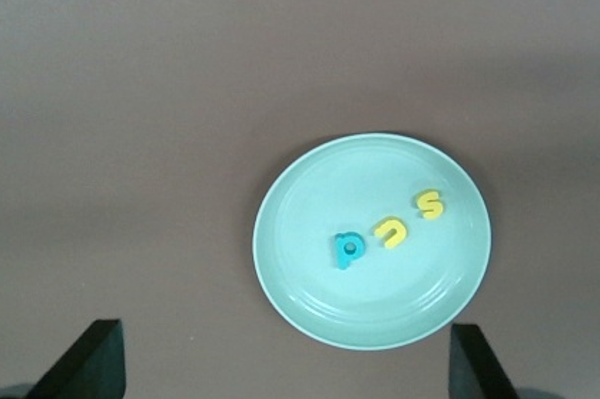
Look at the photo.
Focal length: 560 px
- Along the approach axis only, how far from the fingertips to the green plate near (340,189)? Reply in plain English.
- The axial distance from the jaws to the green plate near (340,189) is 11.9 inches.
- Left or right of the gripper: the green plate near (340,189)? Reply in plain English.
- The lateral correction needed for the green plate near (340,189) is to the right.
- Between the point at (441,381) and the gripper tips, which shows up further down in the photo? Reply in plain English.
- The point at (441,381) is further down in the photo.
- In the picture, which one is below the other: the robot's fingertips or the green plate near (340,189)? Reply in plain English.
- The robot's fingertips appear below the green plate near (340,189) in the picture.
